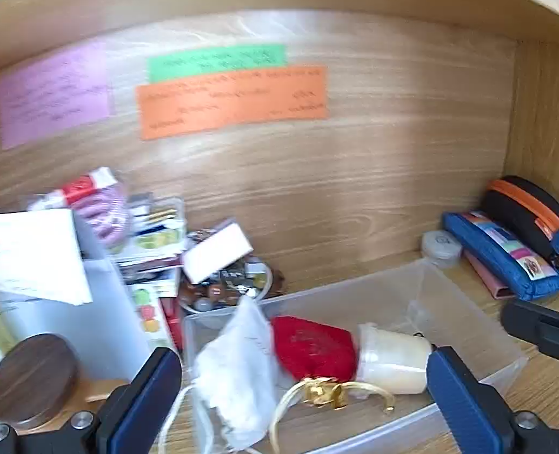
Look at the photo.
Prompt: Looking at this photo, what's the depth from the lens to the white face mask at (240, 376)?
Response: About 21.6 centimetres.

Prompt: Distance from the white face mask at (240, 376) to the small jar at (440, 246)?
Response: About 36.0 centimetres.

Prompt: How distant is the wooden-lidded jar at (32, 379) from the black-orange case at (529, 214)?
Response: About 56.2 centimetres.

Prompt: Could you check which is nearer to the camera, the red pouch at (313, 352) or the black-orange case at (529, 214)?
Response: The red pouch.

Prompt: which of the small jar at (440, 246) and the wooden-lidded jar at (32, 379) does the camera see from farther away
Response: The small jar.

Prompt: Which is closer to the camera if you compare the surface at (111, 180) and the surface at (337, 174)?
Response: The surface at (111, 180).

